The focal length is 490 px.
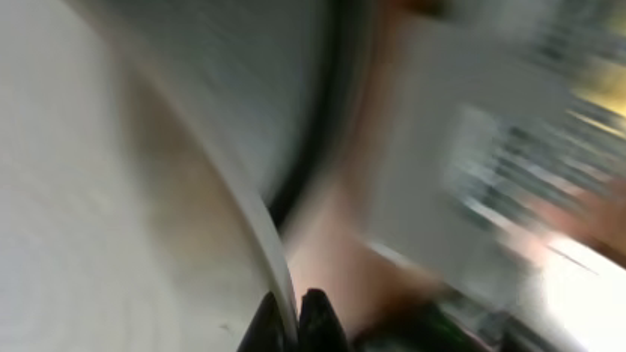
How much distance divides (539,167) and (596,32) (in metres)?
0.075

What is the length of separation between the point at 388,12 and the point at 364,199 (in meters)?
0.133

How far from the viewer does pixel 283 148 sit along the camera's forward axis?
269 millimetres

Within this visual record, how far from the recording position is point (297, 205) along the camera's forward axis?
30.2cm

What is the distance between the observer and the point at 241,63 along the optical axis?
0.223 meters

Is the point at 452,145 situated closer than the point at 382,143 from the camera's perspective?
Yes

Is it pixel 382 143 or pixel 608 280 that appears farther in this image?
pixel 608 280

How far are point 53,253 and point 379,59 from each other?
20.7 cm

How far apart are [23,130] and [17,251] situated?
0.035m

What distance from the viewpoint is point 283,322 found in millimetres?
81

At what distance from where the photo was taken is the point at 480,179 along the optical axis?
0.285m

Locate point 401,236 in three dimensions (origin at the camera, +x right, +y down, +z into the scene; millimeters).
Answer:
(59, 40, 333)

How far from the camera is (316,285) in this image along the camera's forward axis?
36.3 centimetres

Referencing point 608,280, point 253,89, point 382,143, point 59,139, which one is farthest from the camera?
point 608,280

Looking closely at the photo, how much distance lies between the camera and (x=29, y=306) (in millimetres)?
137

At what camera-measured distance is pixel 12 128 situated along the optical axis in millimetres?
119

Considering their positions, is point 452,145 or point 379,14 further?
point 452,145

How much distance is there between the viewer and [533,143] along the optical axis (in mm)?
258

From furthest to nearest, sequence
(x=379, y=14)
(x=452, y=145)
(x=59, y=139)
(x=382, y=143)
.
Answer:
(x=382, y=143), (x=452, y=145), (x=379, y=14), (x=59, y=139)

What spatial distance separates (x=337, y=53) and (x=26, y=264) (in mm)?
179

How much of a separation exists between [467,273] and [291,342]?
24.3cm

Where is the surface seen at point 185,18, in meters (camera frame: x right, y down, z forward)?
(-0.052, -0.064, 0.194)

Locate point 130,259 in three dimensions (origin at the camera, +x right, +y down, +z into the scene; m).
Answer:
(-0.048, 0.022, 0.128)
